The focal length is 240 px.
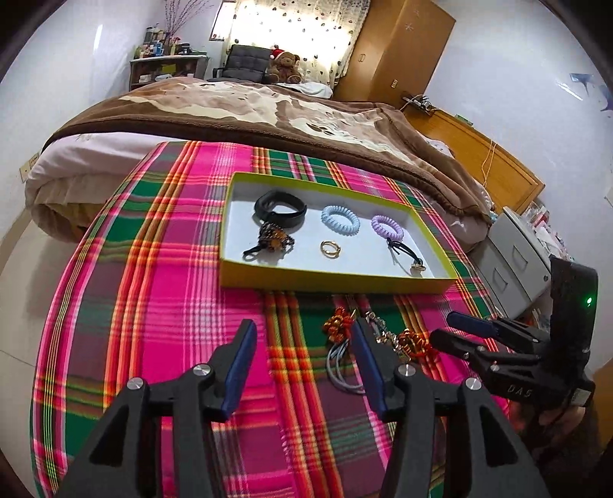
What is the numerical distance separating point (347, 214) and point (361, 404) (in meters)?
0.242

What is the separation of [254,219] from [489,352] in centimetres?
26.4

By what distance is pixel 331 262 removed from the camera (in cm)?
25.0

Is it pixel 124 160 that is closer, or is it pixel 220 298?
pixel 220 298

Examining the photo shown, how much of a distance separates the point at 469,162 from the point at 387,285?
61.03 inches

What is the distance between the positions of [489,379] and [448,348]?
5.2 centimetres

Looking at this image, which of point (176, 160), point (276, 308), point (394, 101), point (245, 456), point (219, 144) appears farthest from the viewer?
point (394, 101)

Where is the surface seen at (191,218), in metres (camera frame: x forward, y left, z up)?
(0.235, 0.122, 0.049)

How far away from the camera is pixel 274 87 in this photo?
1405mm

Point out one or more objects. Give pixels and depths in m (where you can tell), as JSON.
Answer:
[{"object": "black band", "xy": [282, 209]}, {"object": "gold ring", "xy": [330, 248]}, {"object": "beaded bracelet", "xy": [274, 241]}, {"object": "purple coil tie", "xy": [388, 226]}, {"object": "brown blanket", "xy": [249, 111], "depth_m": 0.759}, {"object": "plaid cloth", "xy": [153, 287], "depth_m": 0.169}]

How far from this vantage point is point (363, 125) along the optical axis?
4.112ft

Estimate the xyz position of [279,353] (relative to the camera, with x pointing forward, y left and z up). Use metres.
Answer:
(0.170, 0.017, -0.068)

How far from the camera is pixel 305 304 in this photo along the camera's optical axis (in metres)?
0.208

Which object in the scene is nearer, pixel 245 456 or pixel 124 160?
pixel 245 456

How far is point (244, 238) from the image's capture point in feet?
0.776

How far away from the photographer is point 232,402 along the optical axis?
0.234 feet

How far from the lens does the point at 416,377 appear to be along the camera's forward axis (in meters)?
0.071

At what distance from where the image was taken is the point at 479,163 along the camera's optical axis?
1.092 meters
